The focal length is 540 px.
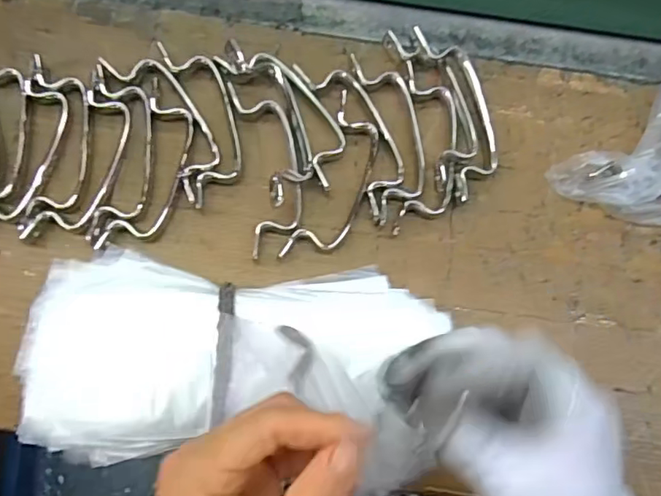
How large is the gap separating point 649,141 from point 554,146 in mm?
64

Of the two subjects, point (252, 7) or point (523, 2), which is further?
point (523, 2)

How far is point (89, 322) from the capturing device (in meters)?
0.338

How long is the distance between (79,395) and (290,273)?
0.493 feet

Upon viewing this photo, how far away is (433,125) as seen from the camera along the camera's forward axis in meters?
0.403

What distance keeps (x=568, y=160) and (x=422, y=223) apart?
4.65 inches

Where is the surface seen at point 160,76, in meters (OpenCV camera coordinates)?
(-0.124, -0.126, 0.396)

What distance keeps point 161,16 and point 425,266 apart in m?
0.275

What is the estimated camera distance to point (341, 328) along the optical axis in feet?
1.149

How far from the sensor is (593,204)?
390 mm

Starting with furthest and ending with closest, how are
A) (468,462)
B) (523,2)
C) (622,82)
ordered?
(523,2) > (622,82) > (468,462)

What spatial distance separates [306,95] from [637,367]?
0.974 ft

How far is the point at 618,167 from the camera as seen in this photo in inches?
14.95

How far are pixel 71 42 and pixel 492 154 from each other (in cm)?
32.4

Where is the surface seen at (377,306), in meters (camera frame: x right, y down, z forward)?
(0.031, 0.039, 0.362)

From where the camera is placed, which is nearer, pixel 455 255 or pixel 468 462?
pixel 468 462

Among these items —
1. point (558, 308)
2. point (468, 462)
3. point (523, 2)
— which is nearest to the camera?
point (468, 462)

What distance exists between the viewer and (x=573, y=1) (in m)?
0.814

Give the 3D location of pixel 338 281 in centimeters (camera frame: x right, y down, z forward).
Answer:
(0.6, 2.3, 37.1)

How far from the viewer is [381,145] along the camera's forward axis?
1.290 ft

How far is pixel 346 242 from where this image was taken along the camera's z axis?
1.257 ft

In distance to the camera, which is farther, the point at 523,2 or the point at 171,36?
the point at 523,2

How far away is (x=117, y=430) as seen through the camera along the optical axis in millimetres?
324
